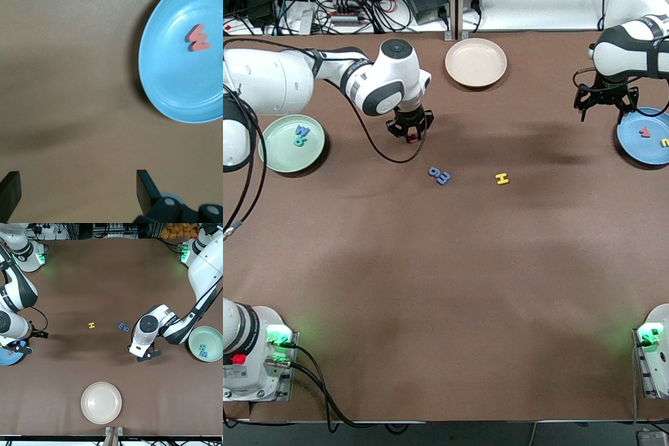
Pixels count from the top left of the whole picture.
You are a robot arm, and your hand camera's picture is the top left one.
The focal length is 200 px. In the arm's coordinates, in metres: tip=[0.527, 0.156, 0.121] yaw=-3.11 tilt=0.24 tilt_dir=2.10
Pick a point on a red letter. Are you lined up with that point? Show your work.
Red letter: pixel (198, 38)
Going straight down, the gripper lands at: (73, 115)
Gap right in the picture ≈ 0.169 m
Gap up in the picture ≈ 0.104 m
Picture right, in the arm's axes = (cos(yaw), sin(yaw)) = (cos(-3.11), sin(-3.11)) = (-1.000, -0.032)
Picture up, in the arm's axes = (-sin(yaw), cos(yaw)) = (0.032, -1.000)
Move = gap right · picture right + gap up · picture up = 0.169 · (-1.000, -0.032) + 0.104 · (0.032, -1.000) = (-0.166, -0.109) m
Target = tip + move = (0.527, 0.156) + (-0.166, -0.109) = (0.361, 0.047) m
Length of the move = √((-0.166)² + (-0.109)²) = 0.199 m
Lined up (within 0.02 m)? 0.199 ≥ 0.02, so no
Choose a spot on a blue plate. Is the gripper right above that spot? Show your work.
Blue plate: pixel (172, 80)
Going straight down, the gripper lands at: (73, 115)
Gap right in the picture ≈ 0.144 m
Gap up in the picture ≈ 0.046 m
Picture right, in the arm's axes = (cos(yaw), sin(yaw)) = (cos(-3.11), sin(-3.11)) = (-1.000, -0.032)
Picture up, in the arm's axes = (-sin(yaw), cos(yaw)) = (0.032, -1.000)
Move = gap right · picture right + gap up · picture up = 0.144 · (-1.000, -0.032) + 0.046 · (0.032, -1.000) = (-0.143, -0.051) m
Target = tip + move = (0.527, 0.156) + (-0.143, -0.051) = (0.384, 0.105) m
Length of the move = √((-0.143)² + (-0.051)²) = 0.152 m
Lined up (within 0.02 m)? 0.152 ≥ 0.02, so no
